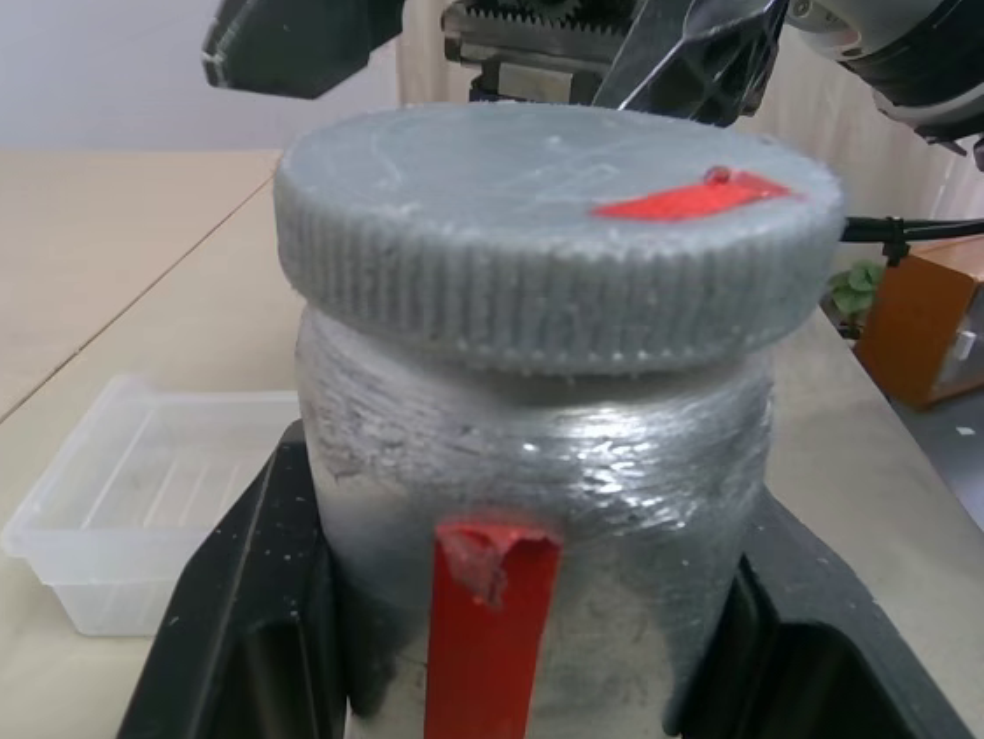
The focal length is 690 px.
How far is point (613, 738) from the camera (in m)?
0.066
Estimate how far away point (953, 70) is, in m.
0.228
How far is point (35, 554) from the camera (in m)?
0.184
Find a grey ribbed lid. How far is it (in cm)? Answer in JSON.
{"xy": [515, 289], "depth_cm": 4.9}
